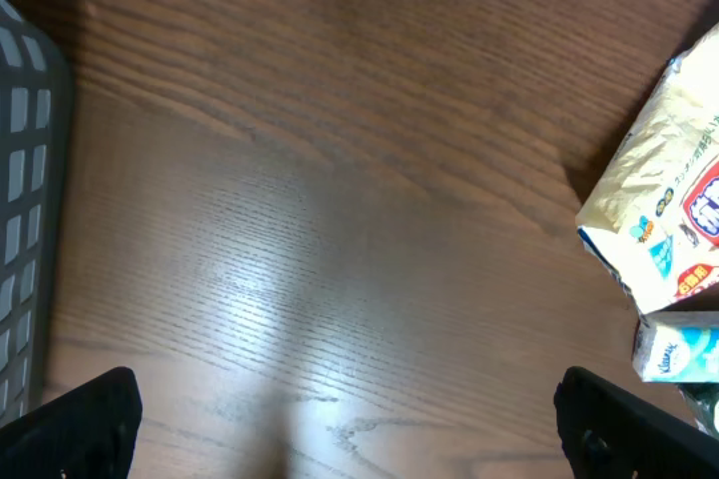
Prompt: how far forward must the claw go to be level with the green packet seen at 694,346
A rough figure will do.
Response: Estimated 18 cm.

Prompt: Give me the side offset to the green packet seen at 694,346, measured from the fingertips. A rough figure will do.
Response: About 27 cm to the right, I think.

